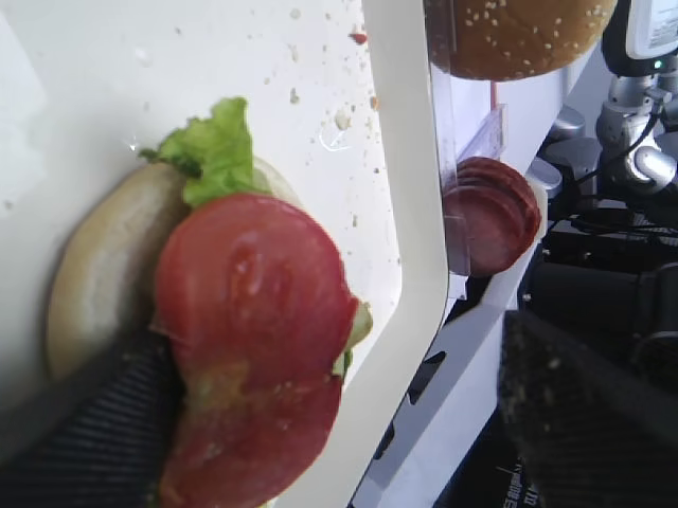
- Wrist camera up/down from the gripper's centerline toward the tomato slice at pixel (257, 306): up
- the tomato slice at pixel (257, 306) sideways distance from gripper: left by 20 millimetres
